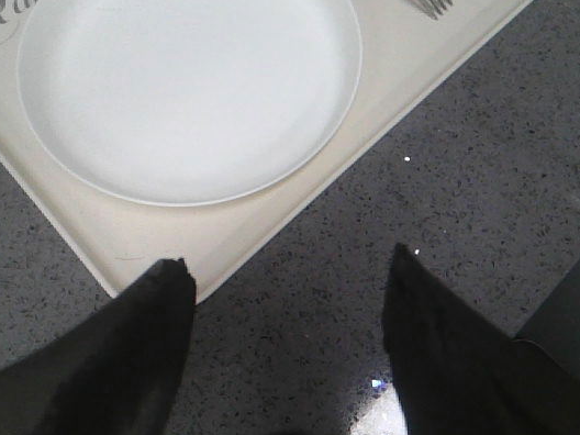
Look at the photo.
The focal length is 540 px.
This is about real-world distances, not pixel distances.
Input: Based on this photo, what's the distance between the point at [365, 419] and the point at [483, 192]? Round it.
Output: 13 cm
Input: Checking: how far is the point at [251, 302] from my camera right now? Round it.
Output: 26 cm
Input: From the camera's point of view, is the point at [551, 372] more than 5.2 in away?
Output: No
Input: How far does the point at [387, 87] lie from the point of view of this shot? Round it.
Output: 30 cm
